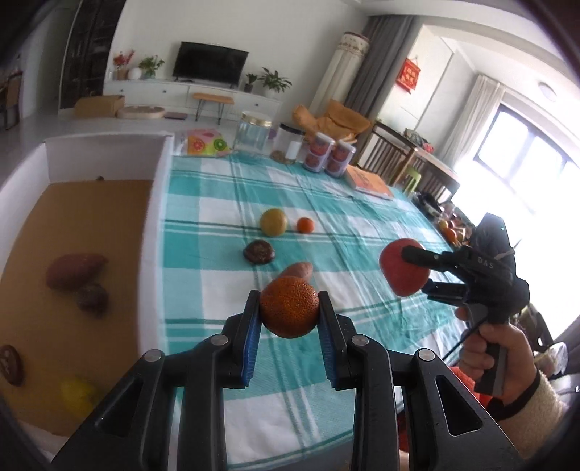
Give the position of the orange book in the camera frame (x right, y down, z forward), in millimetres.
303, -206, 759
